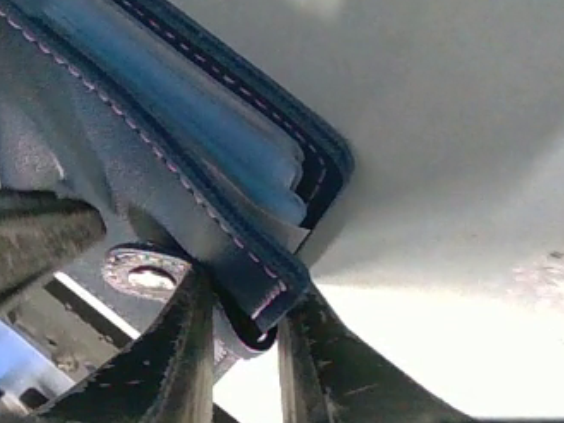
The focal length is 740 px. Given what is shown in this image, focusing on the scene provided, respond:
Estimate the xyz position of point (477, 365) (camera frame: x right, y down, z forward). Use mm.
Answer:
(35, 28, 135)

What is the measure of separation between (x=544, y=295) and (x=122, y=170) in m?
0.07

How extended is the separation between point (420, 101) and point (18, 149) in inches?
3.49

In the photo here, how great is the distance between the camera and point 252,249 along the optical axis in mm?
112

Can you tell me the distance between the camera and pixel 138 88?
0.11 metres

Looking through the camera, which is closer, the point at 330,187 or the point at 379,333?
the point at 330,187

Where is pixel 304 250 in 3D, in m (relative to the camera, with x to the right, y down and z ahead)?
(0.004, 0.008, 0.143)

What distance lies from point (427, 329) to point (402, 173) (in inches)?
1.59

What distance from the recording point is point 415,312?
0.13 meters

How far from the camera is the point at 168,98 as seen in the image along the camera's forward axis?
4.40 inches

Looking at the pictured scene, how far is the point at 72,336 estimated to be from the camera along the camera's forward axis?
0.32 m

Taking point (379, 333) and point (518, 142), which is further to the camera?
point (379, 333)

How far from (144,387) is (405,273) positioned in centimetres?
5.6

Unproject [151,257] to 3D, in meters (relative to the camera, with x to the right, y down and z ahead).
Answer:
(-0.025, 0.009, 0.142)

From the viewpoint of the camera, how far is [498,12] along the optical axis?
0.257 feet

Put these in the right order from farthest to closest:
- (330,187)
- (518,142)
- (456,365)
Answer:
(456,365)
(330,187)
(518,142)

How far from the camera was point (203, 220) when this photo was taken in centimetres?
11.7

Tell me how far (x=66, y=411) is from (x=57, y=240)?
0.06 m

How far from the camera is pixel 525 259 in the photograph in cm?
10.5

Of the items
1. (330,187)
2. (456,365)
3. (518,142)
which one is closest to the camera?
(518,142)

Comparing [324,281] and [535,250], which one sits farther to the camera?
[324,281]

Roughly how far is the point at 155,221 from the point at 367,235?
38 millimetres

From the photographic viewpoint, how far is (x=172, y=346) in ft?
0.33
